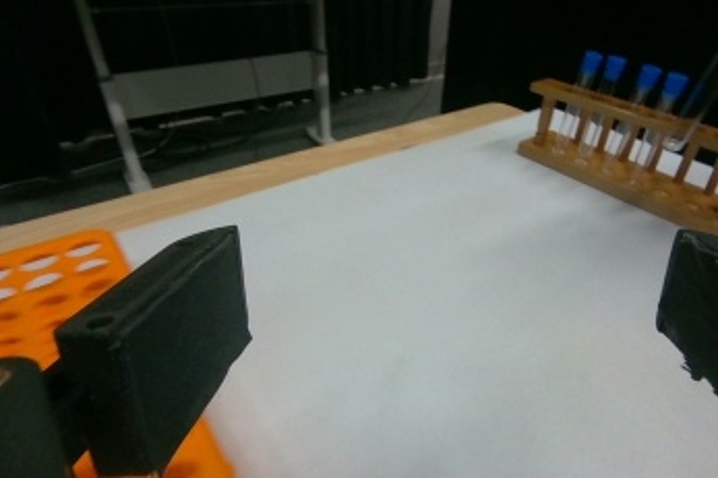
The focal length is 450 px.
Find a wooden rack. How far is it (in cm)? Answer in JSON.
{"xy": [687, 203], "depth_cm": 44.1}
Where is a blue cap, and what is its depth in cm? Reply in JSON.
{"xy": [615, 63], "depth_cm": 44.2}
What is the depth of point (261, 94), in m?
1.771
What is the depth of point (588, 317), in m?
0.320
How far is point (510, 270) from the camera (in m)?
0.360
